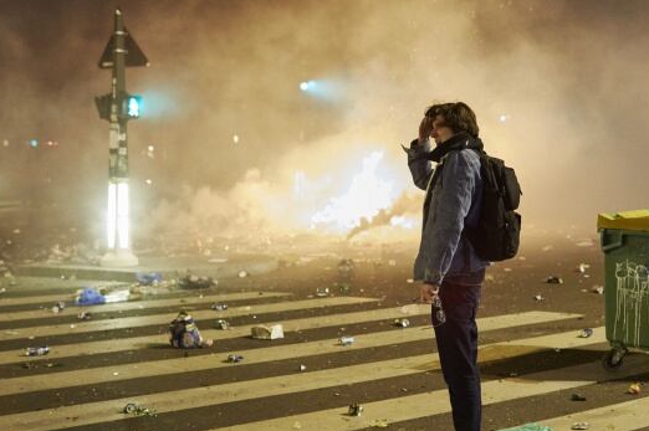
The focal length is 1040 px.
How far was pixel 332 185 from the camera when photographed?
2989 centimetres

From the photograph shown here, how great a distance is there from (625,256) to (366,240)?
1397 cm

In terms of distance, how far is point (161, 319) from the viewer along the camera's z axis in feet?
33.6

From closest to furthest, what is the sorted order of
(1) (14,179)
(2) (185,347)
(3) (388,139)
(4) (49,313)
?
1. (2) (185,347)
2. (4) (49,313)
3. (3) (388,139)
4. (1) (14,179)

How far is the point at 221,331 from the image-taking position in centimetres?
946

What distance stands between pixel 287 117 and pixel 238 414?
1407 inches

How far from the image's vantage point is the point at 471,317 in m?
4.96

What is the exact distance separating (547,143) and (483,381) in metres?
31.1

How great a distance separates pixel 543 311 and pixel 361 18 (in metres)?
20.1

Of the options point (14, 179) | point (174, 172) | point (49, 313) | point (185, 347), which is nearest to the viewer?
point (185, 347)

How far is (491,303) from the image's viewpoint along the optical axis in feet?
36.8

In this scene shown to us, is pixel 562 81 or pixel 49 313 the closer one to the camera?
pixel 49 313

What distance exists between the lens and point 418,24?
93.4 ft

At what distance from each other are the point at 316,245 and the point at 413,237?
2787 mm

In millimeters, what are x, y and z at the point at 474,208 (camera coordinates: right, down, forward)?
(721, -36, 4967)

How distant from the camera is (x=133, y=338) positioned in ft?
30.0

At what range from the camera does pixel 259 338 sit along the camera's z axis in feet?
29.5

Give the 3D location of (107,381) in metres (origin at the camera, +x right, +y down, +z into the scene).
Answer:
(-1.52, 1.17, 7.32)

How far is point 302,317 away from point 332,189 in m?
19.4

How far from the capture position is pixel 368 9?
1138 inches

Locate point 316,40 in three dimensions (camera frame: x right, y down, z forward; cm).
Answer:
(-24, -534, 3172)

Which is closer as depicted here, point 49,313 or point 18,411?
point 18,411
